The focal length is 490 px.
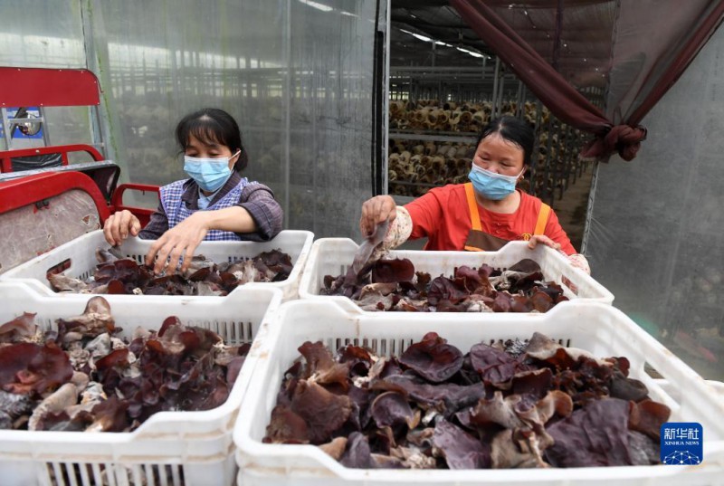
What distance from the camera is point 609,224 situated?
13.6ft

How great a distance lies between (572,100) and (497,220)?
5.87 ft

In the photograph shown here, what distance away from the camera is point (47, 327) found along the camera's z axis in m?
1.55

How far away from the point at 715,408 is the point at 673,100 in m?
3.41

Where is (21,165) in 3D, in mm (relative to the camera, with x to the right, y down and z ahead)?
(-3576, -817, 5156)

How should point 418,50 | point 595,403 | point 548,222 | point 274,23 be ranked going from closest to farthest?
point 595,403 < point 548,222 < point 274,23 < point 418,50

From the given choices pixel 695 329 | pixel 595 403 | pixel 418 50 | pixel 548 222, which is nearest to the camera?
pixel 595 403

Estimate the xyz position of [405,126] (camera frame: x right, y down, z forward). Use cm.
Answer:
(67, -179, 752)

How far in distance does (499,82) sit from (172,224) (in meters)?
6.10

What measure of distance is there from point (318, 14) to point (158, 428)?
435cm

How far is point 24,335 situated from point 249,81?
4.04m

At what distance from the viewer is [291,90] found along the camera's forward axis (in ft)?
15.8

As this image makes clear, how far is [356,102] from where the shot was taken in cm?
448

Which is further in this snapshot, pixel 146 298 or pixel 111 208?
pixel 111 208

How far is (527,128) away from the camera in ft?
7.82

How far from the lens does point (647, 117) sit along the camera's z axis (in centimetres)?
380

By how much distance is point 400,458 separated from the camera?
103 centimetres

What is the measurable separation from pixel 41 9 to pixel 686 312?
7.33 metres

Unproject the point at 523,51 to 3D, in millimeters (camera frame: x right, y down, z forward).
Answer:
(1198, -1423, 3645)

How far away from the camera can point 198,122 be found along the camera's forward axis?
2.39 m

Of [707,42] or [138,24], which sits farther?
[138,24]

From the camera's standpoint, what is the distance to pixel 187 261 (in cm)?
173

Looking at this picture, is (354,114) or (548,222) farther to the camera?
(354,114)
